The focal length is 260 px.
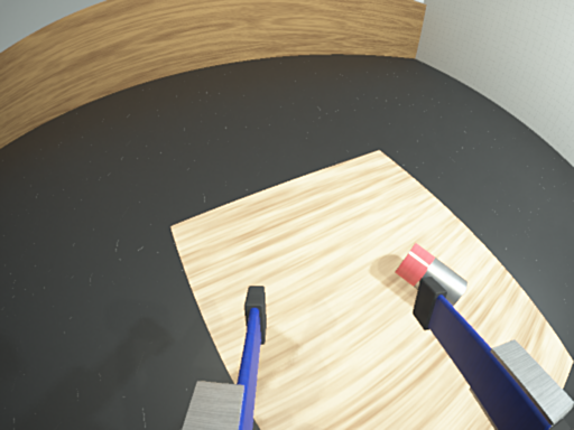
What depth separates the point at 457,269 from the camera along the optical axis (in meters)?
0.219

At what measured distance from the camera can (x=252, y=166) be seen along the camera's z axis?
0.315 meters

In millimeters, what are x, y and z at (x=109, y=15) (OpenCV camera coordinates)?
(-442, -498, 389)

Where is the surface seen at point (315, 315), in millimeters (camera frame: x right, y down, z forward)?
(23, 80, 193)

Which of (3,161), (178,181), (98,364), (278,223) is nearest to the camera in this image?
(98,364)

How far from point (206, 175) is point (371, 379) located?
277mm

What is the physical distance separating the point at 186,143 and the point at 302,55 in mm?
581

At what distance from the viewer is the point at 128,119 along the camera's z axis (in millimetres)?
419

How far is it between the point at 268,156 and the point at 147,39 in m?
0.536

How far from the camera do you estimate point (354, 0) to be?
62.1 cm

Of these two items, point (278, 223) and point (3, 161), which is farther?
point (3, 161)

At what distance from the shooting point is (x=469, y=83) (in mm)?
712

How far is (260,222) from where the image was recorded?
254 millimetres

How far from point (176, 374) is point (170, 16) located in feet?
2.432

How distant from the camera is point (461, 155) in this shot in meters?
0.366

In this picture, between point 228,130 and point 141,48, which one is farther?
point 141,48

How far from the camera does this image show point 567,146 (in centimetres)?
43.2
